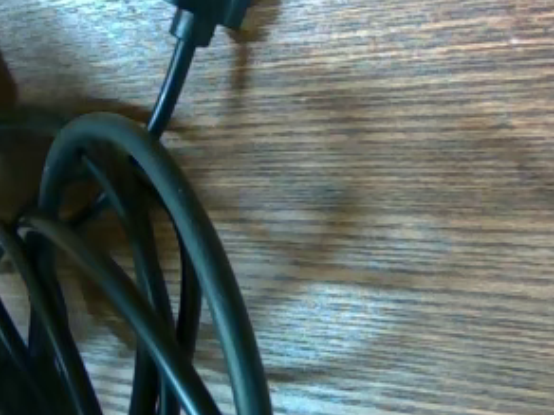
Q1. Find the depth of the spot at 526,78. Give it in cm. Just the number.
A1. 10.2

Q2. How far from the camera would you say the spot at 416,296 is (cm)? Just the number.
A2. 12.3

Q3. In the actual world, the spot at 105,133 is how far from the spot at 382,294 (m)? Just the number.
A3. 0.063

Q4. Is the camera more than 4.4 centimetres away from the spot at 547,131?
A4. yep

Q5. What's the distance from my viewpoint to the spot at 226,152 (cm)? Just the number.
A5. 12.9

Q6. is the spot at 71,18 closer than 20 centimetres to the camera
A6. yep

